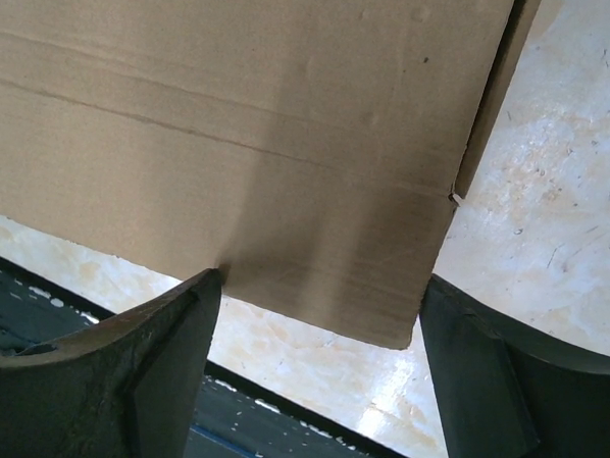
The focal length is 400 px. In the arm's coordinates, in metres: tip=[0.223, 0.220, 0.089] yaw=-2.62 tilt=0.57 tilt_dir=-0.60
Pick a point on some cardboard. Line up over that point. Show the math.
Cardboard: pixel (268, 131)
Going straight down, the gripper lands at: (314, 280)
Gap right in the picture ≈ -0.015 m
Gap up in the picture ≈ 0.055 m
Picture right, in the arm's axes = (cos(yaw), sin(yaw)) = (cos(-2.62), sin(-2.62)) = (-0.867, -0.498)
Picture up, in the arm's axes = (-sin(yaw), cos(yaw)) = (0.498, -0.867)
Move = gap right × picture right + gap up × picture up = -0.015 × (-0.867, -0.498) + 0.055 × (0.498, -0.867) = (0.040, -0.040) m
New position = tip + move = (0.223, 0.220) + (0.040, -0.040) = (0.263, 0.180) m
Length of the move = √(0.040² + (-0.040)²) = 0.057 m
Lined up already (within 0.02 m)? 0.057 ≥ 0.02, so no
